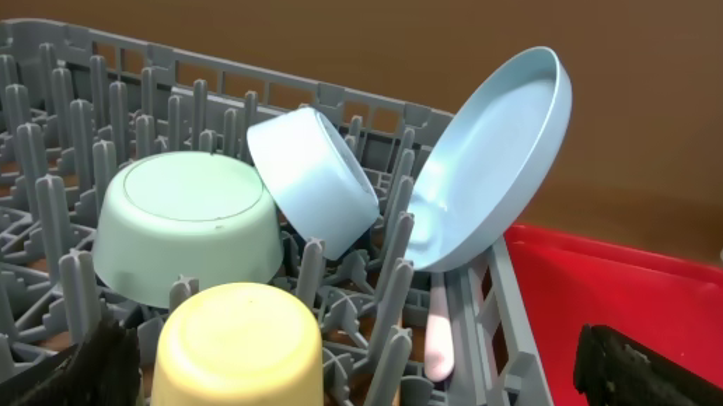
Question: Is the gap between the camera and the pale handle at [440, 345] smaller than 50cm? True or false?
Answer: true

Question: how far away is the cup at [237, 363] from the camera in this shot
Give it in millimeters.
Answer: I'd say 151mm.

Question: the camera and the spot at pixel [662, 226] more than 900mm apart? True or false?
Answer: false

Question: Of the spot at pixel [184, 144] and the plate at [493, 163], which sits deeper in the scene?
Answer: The spot at pixel [184, 144] is farther.

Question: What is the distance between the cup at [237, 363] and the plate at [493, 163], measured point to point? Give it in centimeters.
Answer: Estimated: 25.9cm.

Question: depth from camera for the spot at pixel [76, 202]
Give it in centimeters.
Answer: 36.3cm, roughly.

